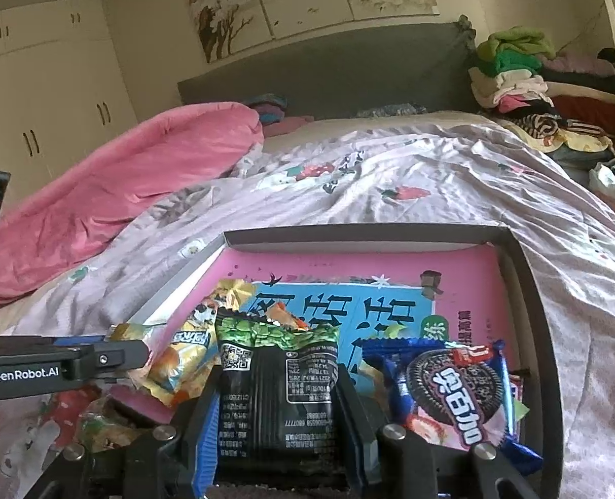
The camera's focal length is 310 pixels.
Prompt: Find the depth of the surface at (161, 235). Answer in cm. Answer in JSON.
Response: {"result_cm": 46.8}

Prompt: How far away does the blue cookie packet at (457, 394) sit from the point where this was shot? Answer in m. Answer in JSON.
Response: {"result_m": 0.100}

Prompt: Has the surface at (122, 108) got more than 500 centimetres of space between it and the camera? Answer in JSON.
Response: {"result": false}

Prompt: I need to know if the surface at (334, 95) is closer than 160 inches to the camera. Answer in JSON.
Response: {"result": true}

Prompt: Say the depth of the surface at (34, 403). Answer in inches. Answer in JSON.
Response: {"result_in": 7.4}

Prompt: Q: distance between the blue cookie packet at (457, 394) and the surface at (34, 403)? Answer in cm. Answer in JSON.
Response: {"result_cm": 35.0}

